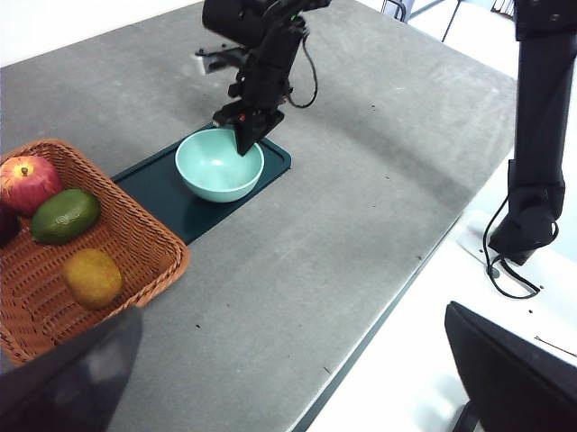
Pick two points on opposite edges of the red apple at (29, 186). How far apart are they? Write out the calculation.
Physical size ≈ 6.7 cm
Opposite edges: (8, 160), (43, 202)
Apparent size = √((43 - 8)² + (202 - 160)²) = 55 px
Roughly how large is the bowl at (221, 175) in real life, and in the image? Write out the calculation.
Physical size ≈ 12.3 cm
Opposite edges: (180, 144), (254, 185)
Apparent size = √((254 - 180)² + (185 - 144)²) = 85 px
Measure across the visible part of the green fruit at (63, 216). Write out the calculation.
Physical size ≈ 5.6 cm
Opposite edges: (52, 196), (75, 236)
Apparent size = √((75 - 52)² + (236 - 196)²) = 46 px
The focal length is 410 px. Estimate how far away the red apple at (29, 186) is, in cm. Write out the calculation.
Depth = focal length · physical size / apparent size = 410 · 6.7 / 55 = 49.9 cm
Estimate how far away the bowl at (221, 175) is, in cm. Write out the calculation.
Depth = focal length · physical size / apparent size = 410 · 12.3 / 85 = 59.3 cm
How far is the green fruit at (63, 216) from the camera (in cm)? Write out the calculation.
Depth = focal length · physical size / apparent size = 410 · 5.6 / 46 = 49.9 cm
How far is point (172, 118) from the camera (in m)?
0.716
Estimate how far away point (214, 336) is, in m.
0.480
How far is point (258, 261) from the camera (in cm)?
55.2
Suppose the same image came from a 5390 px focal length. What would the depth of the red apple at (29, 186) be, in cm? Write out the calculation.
Depth = focal length · physical size / apparent size = 5390 · 6.7 / 55 = 656.6 cm
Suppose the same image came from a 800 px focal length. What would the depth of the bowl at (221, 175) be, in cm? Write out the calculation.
Depth = focal length · physical size / apparent size = 800 · 12.3 / 85 = 115.8 cm
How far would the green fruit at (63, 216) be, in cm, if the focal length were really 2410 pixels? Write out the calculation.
Depth = focal length · physical size / apparent size = 2410 · 5.6 / 46 = 293.4 cm
